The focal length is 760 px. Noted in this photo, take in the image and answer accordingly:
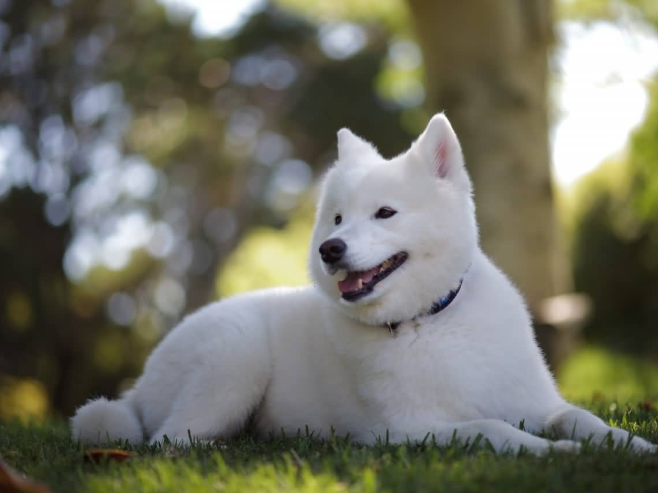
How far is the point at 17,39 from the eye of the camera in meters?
15.7

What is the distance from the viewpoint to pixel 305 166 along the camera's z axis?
2267cm

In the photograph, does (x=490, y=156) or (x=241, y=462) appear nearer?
(x=241, y=462)

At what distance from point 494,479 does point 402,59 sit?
11.0 metres

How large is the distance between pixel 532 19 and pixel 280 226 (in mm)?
12848

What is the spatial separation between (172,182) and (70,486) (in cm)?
1826

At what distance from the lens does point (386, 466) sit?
8.76ft

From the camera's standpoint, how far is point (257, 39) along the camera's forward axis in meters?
20.9

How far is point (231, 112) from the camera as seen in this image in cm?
2131

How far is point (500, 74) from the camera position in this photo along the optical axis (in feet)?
27.1

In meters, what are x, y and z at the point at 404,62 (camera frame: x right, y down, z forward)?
(1.25, -3.06, 12.55)

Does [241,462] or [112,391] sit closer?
[241,462]

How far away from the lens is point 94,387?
47.8 ft

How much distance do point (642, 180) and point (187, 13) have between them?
38.6 ft

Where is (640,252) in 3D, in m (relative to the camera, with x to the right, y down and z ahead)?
(5.93, 0.11, 14.33)

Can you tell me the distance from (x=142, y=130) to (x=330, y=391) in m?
16.2

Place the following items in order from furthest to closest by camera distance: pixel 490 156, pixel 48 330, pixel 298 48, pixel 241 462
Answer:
1. pixel 298 48
2. pixel 48 330
3. pixel 490 156
4. pixel 241 462

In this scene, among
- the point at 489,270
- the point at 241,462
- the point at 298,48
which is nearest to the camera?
the point at 241,462

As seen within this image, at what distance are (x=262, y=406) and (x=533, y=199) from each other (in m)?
5.31

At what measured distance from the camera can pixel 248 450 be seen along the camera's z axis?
130 inches

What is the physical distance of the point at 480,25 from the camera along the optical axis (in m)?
8.22

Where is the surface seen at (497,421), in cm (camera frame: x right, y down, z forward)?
(68, 71, 305)

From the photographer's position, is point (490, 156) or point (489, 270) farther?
point (490, 156)
